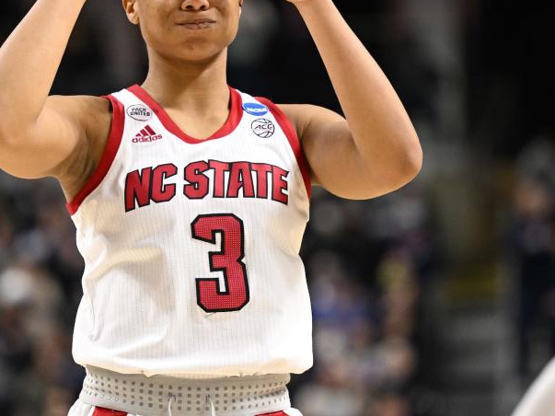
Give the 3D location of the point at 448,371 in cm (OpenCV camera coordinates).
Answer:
(176, 168, 3461)

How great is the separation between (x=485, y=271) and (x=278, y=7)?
5103mm

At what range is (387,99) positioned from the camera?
827 cm

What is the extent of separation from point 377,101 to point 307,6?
0.97 ft

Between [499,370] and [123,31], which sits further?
[123,31]

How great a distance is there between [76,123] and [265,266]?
60 cm

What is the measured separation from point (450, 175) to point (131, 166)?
29.1m

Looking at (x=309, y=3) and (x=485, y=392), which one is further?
(x=485, y=392)

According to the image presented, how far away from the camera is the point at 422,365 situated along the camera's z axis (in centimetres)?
3188

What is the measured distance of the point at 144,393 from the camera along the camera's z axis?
843 centimetres

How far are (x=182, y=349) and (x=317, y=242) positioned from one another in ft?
83.5

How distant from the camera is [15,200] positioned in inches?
1363

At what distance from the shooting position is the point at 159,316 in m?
8.35

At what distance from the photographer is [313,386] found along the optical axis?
30532mm

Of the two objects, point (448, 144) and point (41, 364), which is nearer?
point (41, 364)

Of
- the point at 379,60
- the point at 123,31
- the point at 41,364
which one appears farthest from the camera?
the point at 123,31

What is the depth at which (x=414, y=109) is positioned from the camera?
119ft

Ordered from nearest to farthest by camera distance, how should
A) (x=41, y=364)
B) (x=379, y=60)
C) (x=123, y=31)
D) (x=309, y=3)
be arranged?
(x=309, y=3), (x=41, y=364), (x=379, y=60), (x=123, y=31)

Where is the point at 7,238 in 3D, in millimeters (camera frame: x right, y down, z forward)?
(-2719, 312, 33817)

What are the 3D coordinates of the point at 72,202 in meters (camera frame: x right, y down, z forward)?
(-0.53, -0.01, 8.73)

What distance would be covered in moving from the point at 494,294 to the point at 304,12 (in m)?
30.0

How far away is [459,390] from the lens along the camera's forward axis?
3475cm

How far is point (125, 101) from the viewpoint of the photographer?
8832 mm
